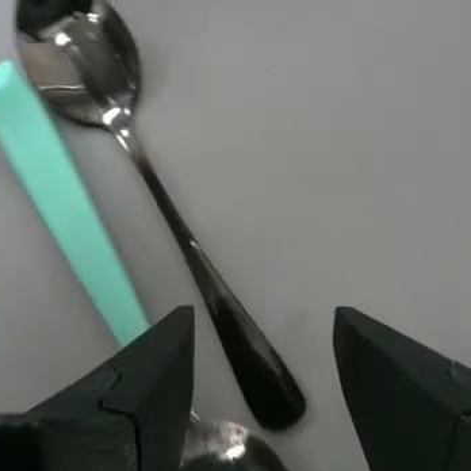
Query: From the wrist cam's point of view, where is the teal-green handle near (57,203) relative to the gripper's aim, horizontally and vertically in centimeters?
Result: left by 6.3, up by 2.2
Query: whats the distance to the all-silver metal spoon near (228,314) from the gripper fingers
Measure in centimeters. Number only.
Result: 3.1
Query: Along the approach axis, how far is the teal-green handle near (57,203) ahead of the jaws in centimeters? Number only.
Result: 3.7
